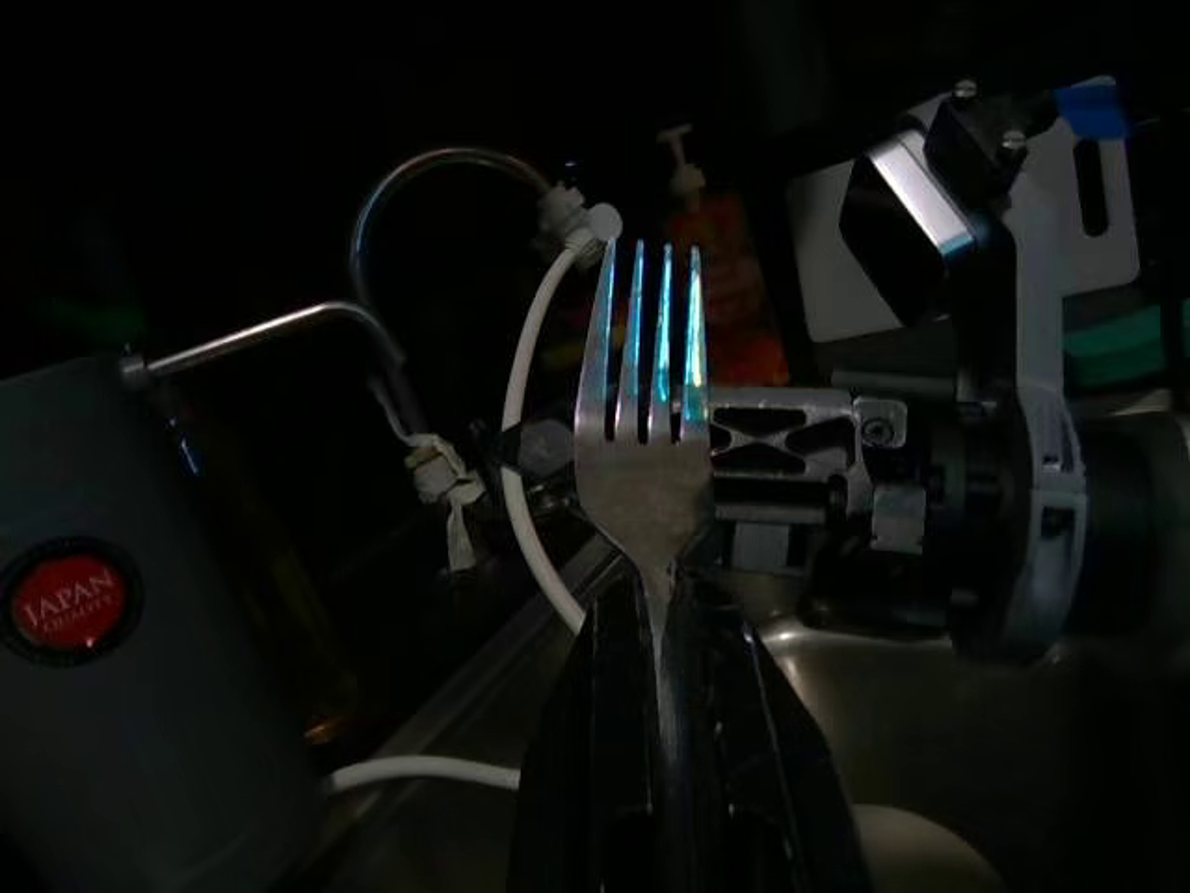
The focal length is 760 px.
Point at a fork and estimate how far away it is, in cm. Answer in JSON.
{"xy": [642, 475], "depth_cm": 12.2}
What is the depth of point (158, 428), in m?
0.332
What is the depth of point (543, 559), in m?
0.401
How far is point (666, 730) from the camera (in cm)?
8.3
